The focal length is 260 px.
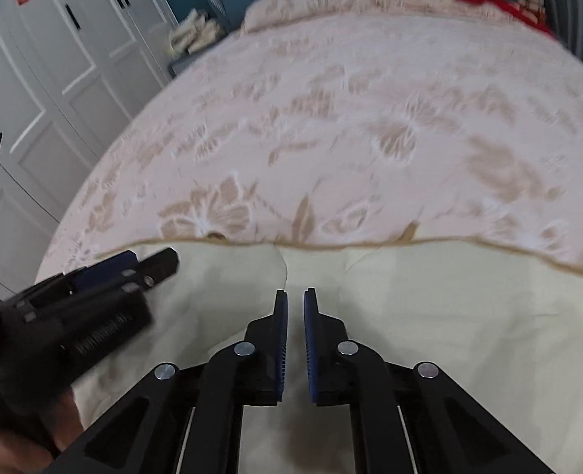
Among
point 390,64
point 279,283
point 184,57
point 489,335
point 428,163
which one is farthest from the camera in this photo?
point 184,57

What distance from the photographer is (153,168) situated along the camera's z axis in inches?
15.93

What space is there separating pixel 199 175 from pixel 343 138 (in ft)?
0.661

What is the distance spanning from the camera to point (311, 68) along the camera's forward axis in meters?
0.457

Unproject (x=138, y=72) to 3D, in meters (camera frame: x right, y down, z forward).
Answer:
(-0.979, -1.038, 1.178)

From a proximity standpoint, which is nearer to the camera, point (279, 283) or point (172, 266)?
point (172, 266)

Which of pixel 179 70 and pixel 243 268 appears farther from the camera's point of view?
pixel 179 70

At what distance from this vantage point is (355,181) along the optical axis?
0.250m

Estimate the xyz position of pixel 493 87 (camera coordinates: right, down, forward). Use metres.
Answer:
(0.345, -0.256, 0.282)

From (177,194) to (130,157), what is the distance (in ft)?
0.886

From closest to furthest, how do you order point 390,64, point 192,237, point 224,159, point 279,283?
point 279,283, point 192,237, point 224,159, point 390,64

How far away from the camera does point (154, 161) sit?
418 millimetres

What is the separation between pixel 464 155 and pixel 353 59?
14.27 inches

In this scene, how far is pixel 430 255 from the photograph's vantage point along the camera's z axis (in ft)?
0.603

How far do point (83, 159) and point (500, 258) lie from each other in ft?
4.937

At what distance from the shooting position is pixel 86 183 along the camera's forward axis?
1.639 ft

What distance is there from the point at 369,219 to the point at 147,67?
5.927 feet

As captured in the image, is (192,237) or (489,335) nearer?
(489,335)

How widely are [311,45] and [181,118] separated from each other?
407mm

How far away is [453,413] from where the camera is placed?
4.9cm

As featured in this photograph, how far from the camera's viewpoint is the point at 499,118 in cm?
24.0

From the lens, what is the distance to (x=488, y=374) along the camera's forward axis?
12.0 cm

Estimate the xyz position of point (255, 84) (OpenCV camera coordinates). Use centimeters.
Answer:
(-7.8, -32.7, 48.2)
